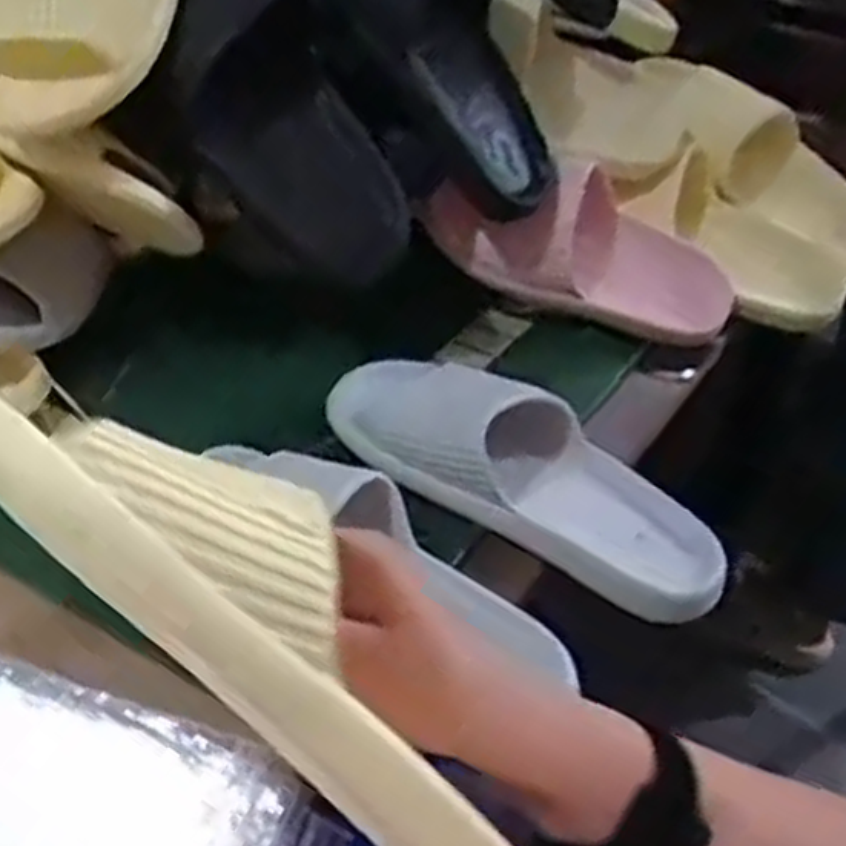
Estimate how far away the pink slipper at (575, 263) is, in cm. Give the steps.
Opposite edges: (426, 201), (733, 292)
True span across the line of sight ≈ 24.4 cm
Span in pixels = √((733 - 426)² + (292 - 201)²) = 320 px
Focal length ≈ 1100 px
Distance from the camera = focal length × true span / span in pixels = 1100 × 24.4 / 320 = 83.9 cm
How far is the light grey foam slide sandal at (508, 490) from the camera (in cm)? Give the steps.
Opposite edges: (345, 375), (725, 586)
True span across the line of sight ≈ 27.2 cm
Span in pixels = √((725 - 345)² + (586 - 375)²) = 435 px
Distance from the camera = focal length × true span / span in pixels = 1100 × 27.2 / 435 = 68.8 cm
